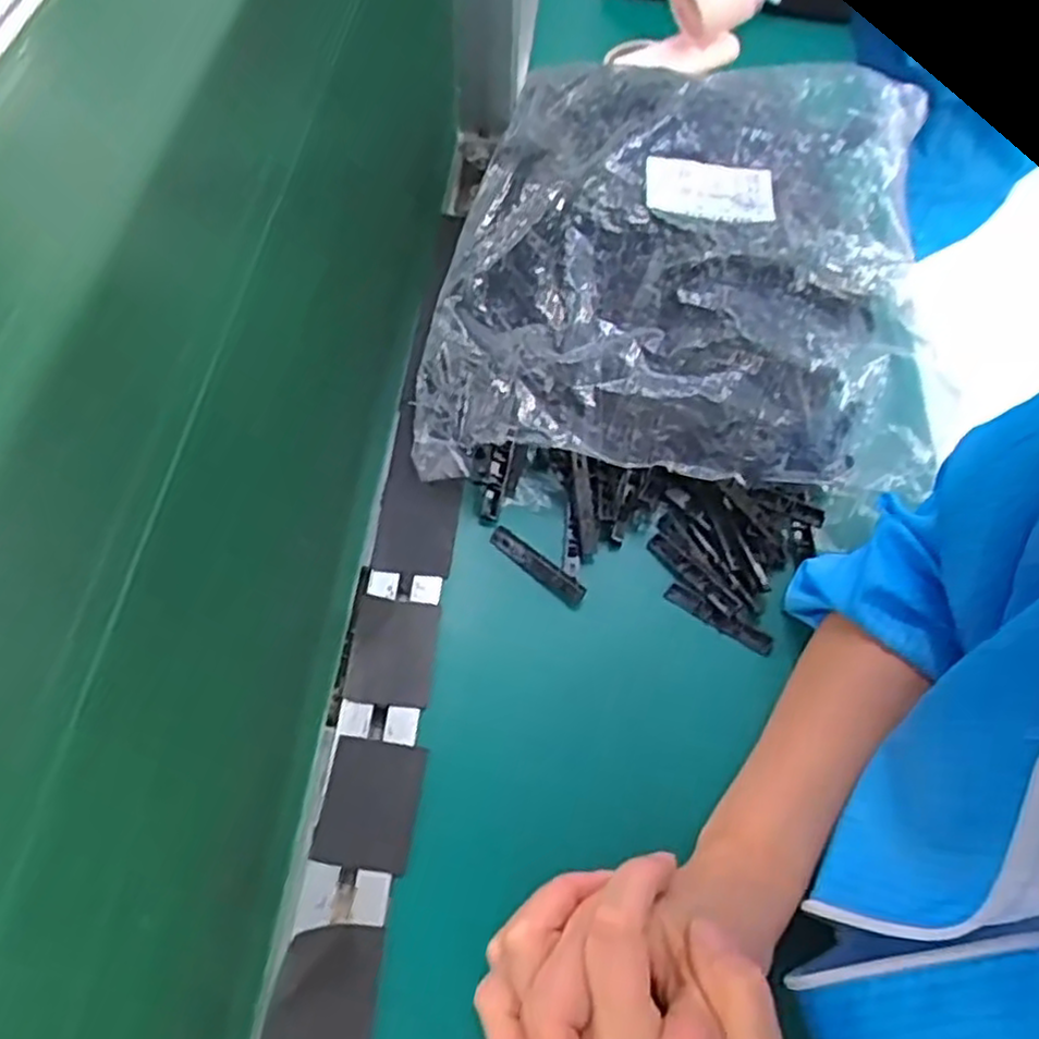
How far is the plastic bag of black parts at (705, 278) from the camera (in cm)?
53.0
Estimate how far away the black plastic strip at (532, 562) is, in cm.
46.2
